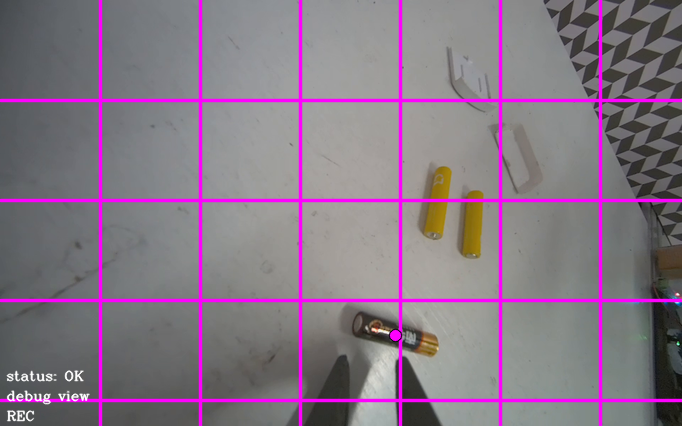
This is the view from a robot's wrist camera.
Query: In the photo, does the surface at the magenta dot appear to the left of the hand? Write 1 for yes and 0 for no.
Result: 0
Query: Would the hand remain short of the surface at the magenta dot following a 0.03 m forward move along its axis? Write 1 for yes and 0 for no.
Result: 0
